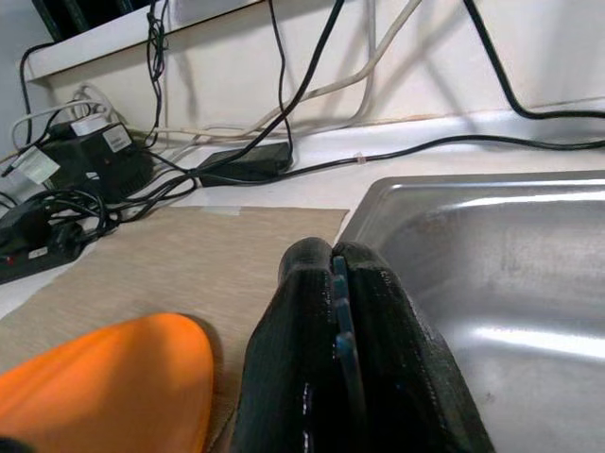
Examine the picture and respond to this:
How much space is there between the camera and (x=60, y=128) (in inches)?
24.61

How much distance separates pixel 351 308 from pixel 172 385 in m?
0.231

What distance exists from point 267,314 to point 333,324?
0.014m

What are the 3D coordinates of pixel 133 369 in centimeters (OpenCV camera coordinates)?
(-12.6, 11.2, 27.8)

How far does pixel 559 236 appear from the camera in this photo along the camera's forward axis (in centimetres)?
34.2

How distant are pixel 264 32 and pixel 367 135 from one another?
0.182 meters

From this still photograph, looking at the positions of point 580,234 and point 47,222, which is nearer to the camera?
point 580,234

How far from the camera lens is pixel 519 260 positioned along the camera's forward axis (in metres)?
0.370

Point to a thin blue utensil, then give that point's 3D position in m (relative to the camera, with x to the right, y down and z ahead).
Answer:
(340, 312), at (0.007, 0.016, 0.065)

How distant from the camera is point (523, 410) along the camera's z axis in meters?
0.358

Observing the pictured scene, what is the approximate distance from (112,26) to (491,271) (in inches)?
23.98

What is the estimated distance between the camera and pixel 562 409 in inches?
13.70

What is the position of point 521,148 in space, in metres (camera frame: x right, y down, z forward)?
(0.236, -0.076, 0.401)

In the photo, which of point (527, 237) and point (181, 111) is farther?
point (181, 111)

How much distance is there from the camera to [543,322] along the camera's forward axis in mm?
394

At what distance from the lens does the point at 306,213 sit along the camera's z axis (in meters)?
0.422

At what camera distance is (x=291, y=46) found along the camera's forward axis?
1.502ft
